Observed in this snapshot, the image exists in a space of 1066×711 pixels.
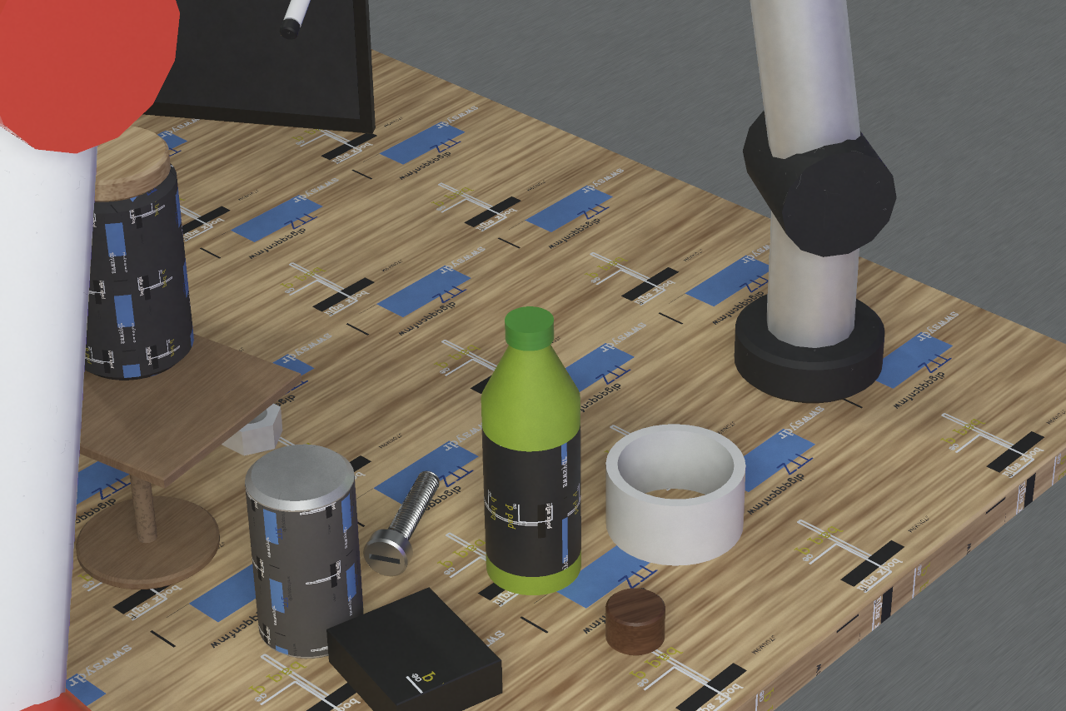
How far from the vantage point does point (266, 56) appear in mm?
1830

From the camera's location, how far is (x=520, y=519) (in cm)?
159.5

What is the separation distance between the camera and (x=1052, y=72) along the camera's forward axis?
3.929 meters

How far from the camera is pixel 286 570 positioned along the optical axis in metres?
1.537

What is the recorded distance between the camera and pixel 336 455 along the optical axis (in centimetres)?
154.9

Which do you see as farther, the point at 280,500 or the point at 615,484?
the point at 615,484

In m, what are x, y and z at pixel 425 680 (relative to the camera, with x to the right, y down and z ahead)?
(-0.064, 0.194, 1.519)

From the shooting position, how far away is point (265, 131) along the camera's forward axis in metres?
2.148

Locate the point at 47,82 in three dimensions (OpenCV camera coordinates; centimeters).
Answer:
(-21.5, -12.1, 113.0)

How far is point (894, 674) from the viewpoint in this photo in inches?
108.76

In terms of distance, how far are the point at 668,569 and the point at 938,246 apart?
193.8 centimetres

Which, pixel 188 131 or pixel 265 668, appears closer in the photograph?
pixel 265 668

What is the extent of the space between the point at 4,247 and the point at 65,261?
0.032m

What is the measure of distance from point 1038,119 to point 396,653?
97.34 inches

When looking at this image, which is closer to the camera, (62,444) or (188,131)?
(62,444)

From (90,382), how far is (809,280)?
503 millimetres

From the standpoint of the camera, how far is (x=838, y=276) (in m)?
1.769
